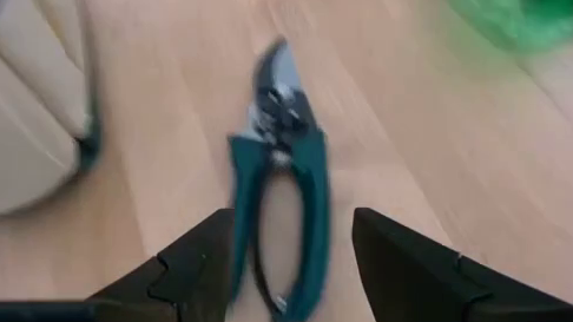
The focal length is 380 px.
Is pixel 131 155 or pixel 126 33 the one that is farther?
pixel 126 33

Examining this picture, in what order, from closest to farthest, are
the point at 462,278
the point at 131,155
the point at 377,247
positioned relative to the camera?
the point at 462,278
the point at 377,247
the point at 131,155

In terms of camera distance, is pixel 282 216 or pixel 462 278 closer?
pixel 462 278

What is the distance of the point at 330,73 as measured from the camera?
23.2 centimetres

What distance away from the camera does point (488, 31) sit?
21.1 centimetres

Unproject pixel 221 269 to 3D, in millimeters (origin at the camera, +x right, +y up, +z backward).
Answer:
(-15, -24, -84)

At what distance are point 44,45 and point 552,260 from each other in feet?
0.81

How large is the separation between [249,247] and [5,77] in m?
0.12

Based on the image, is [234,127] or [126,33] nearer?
[234,127]

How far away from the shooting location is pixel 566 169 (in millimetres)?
206

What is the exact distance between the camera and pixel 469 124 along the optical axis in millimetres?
217

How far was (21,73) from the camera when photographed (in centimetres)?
14.1

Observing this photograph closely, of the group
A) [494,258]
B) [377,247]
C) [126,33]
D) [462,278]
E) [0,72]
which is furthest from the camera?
[126,33]

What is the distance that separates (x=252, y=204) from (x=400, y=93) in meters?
0.11

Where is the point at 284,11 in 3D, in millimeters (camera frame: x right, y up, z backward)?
(-2, 100, -253)

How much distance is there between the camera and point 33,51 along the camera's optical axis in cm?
14.6

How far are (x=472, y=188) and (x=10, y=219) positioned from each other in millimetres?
240

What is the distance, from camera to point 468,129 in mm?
216

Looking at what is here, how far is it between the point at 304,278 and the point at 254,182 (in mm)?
52

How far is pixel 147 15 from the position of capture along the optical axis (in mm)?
251

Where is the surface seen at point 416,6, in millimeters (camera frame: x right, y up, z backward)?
(85, 101, -256)

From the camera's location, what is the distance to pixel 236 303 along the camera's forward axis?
0.572 feet

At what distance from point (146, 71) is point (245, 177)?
0.329 ft
